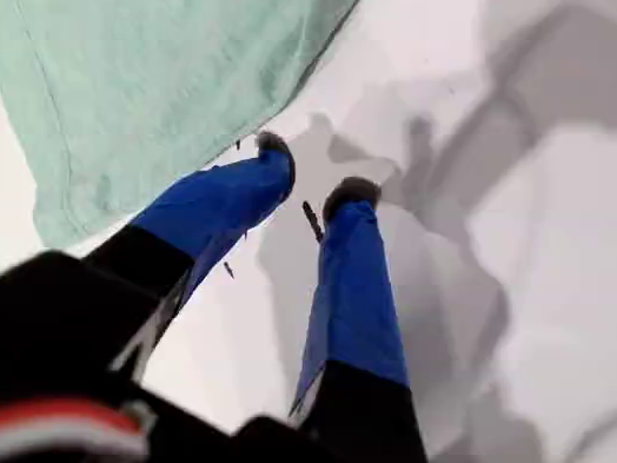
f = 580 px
> how far apart pixel column 503, row 408 and pixel column 595, row 259
[mm] Roughly is fine.
58
> how far apart pixel column 291, row 60 and pixel column 511, row 284
[mm] Roughly is fine.
105
> how far apart pixel column 503, row 32 and pixel column 71, row 58
[mm] Roughly is fine.
175
> Camera distance of pixel column 291, row 60 in mm? Roughly is fine.
200
